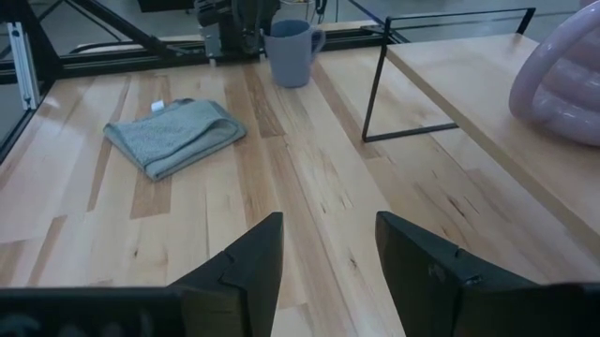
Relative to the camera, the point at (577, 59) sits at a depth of 8.3 inches.
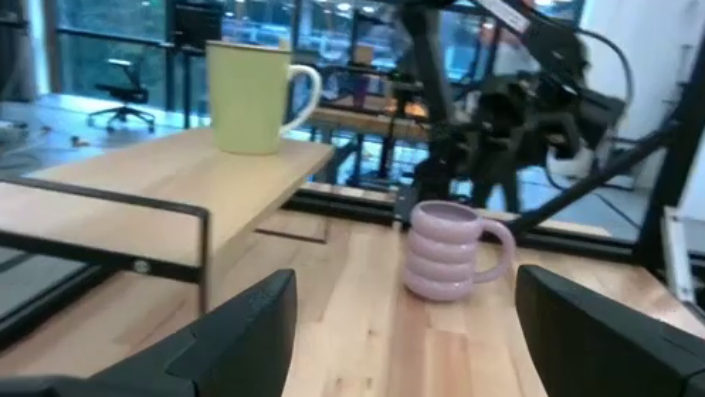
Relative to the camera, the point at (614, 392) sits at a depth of 2.7 inches.
